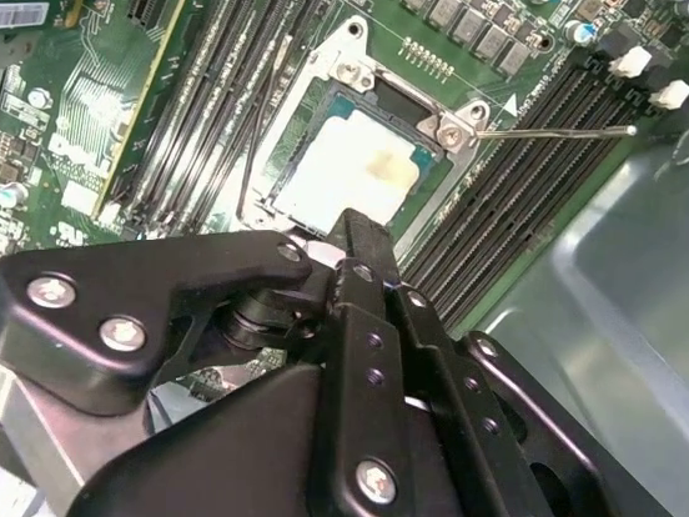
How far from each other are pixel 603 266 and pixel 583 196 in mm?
34

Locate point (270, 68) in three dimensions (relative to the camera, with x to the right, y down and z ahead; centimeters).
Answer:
(-2.8, -7.1, 18.4)

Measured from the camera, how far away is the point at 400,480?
0.06 m

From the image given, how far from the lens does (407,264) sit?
22.2 centimetres

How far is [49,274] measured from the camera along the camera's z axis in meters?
0.07

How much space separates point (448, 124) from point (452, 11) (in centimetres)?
3.9

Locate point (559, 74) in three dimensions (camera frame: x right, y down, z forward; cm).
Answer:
(8.0, -6.9, 18.8)

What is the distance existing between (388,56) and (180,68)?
0.08 m

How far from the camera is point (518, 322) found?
0.715 feet

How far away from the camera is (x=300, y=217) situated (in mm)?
208

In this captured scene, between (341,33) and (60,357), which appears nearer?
(60,357)

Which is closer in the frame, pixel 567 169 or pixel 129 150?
pixel 129 150

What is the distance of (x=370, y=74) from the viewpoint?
0.18 m

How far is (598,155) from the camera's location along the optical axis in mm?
199

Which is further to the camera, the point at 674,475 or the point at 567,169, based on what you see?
the point at 567,169

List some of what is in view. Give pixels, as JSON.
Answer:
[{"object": "thin wire lever", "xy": [549, 131]}]

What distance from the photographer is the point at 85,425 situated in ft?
0.21

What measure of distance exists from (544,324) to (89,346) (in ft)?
0.60
